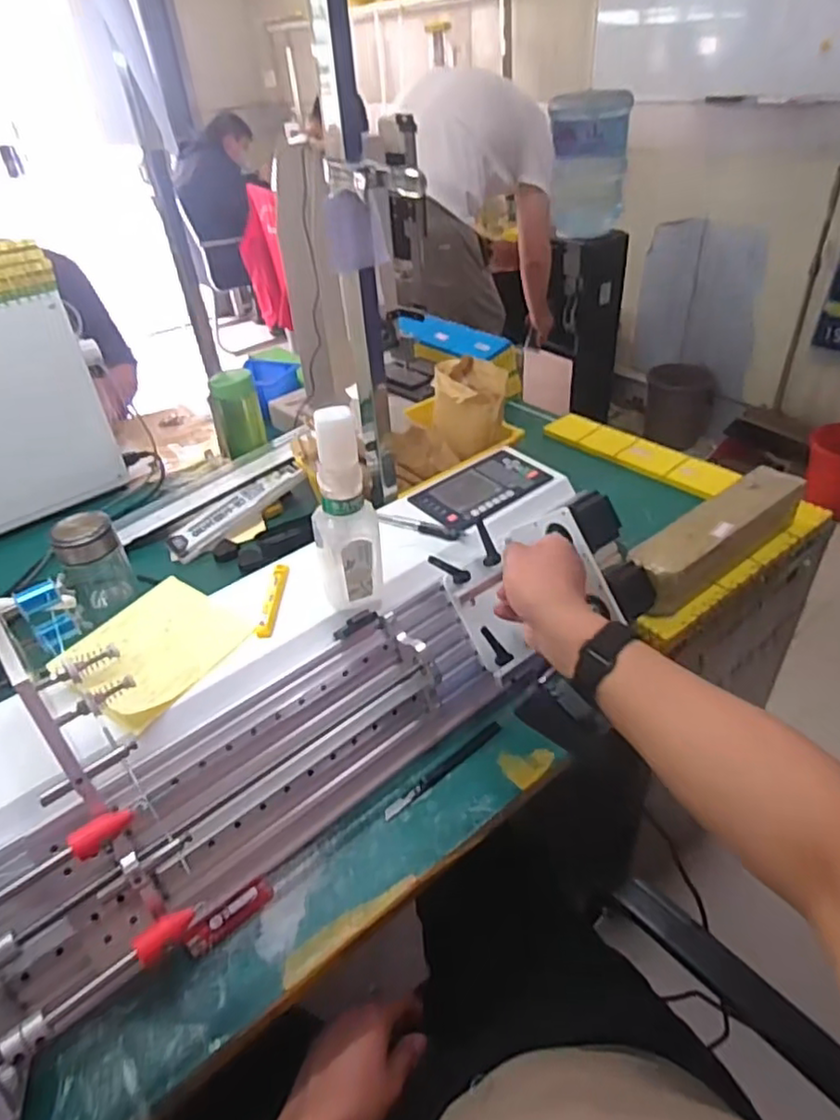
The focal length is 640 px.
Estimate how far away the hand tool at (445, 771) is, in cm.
66.8
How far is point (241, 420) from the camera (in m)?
1.07
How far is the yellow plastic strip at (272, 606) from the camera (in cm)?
68.2
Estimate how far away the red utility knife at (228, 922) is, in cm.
56.3
